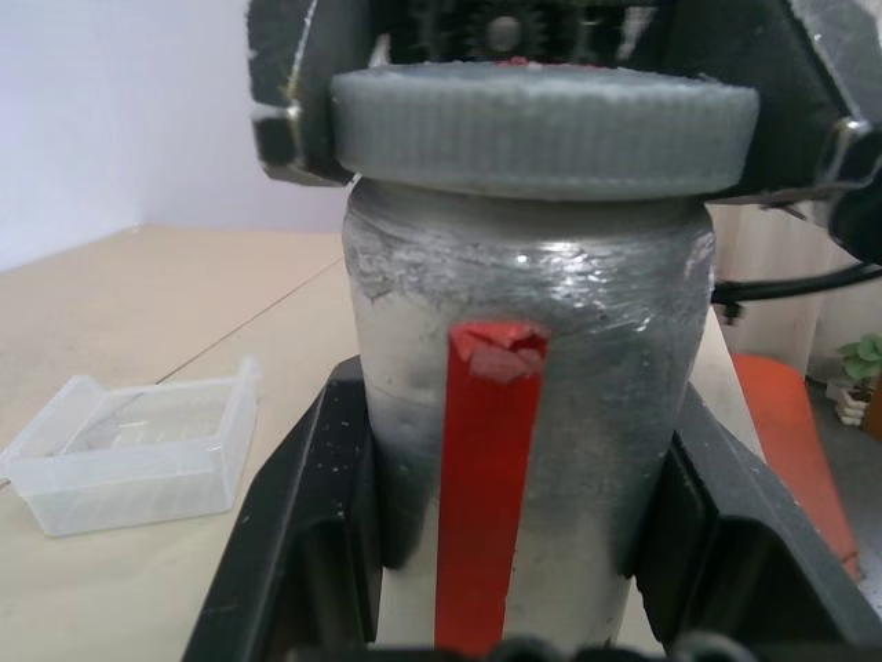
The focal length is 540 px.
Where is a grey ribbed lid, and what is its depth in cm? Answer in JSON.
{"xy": [589, 120], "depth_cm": 5.0}
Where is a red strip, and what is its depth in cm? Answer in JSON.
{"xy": [494, 430], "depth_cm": 5.6}
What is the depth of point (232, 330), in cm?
45.8
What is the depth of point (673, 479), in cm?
6.5
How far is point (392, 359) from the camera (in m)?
0.062
